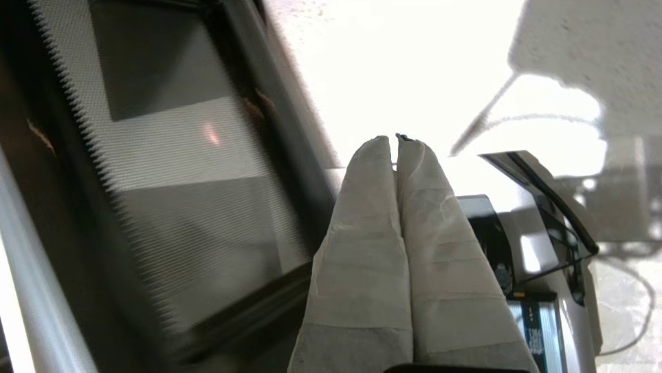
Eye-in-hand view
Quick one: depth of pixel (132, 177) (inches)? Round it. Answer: 14 inches.
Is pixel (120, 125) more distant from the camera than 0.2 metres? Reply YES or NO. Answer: YES.
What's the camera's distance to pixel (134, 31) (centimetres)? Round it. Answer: 38 centimetres.
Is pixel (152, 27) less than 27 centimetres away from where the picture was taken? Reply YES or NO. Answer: NO.
